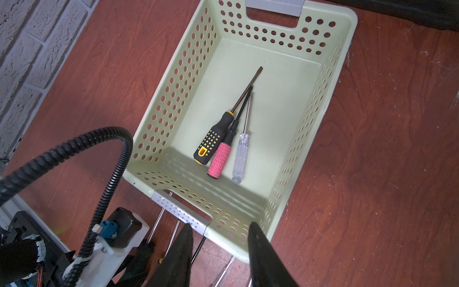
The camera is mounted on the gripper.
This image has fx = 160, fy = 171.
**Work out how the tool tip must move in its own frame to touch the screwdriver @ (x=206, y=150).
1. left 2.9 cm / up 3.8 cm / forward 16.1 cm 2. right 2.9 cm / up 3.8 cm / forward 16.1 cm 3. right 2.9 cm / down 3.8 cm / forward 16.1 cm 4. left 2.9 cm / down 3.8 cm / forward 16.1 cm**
4. left 2.9 cm / down 3.8 cm / forward 16.1 cm

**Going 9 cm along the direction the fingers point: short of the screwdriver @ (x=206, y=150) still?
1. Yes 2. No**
1. Yes

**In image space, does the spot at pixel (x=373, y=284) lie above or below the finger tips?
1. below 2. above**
1. below

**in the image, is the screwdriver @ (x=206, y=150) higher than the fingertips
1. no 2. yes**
2. yes

